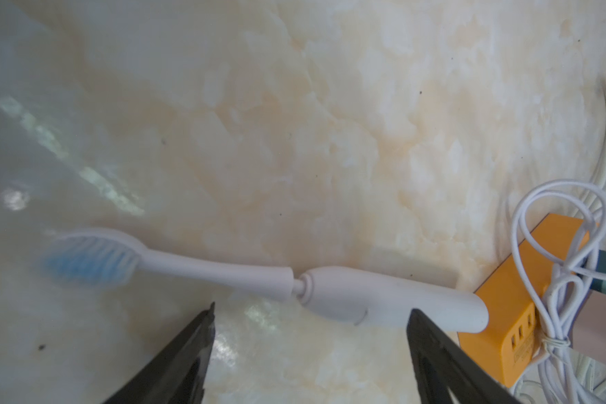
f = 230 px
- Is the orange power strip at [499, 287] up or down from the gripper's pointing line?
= down
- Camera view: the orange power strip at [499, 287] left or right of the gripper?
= right
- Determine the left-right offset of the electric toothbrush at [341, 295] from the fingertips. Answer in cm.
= right 1.4
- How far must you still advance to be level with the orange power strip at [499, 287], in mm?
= 70
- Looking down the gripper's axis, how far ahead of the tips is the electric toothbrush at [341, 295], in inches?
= 0.5
